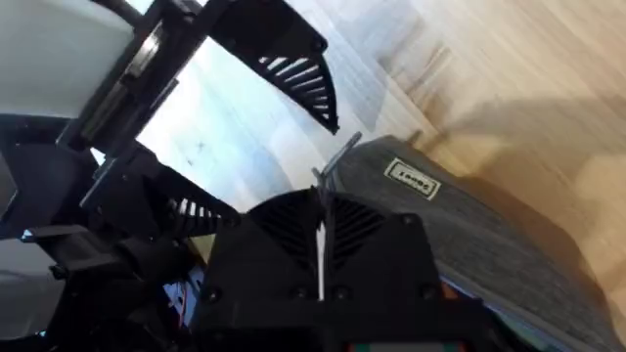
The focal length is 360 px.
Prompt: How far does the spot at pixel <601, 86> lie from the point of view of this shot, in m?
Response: 0.237 meters

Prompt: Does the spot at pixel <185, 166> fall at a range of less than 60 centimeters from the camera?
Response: yes

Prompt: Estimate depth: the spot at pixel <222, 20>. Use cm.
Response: 17.6 centimeters

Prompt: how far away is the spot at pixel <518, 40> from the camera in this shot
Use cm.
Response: 25.4 centimeters

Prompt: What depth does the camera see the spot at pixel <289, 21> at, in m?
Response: 0.184 meters

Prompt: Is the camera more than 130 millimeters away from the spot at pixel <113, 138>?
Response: yes

